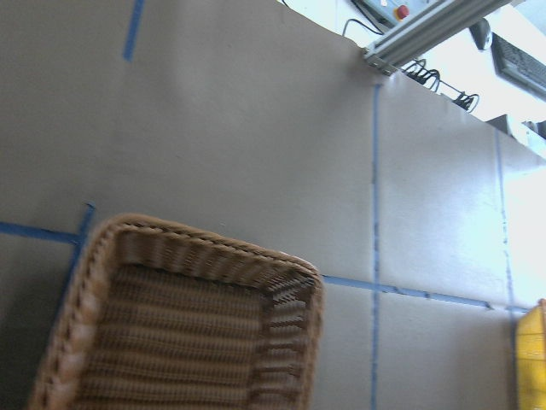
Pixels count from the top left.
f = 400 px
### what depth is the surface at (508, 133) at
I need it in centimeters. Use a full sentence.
Seen from the camera, the surface at (508, 133) lies at a depth of 100.0 centimeters.

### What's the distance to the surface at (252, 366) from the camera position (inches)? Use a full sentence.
The surface at (252, 366) has a depth from the camera of 16.9 inches.

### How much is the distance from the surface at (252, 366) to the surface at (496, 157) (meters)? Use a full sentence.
The segment joining the surface at (252, 366) and the surface at (496, 157) has a length of 0.787 meters.

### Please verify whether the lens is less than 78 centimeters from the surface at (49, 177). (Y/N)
Y

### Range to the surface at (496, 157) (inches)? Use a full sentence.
The distance from the camera to the surface at (496, 157) is 36.3 inches.

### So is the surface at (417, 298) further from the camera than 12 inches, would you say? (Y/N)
Y

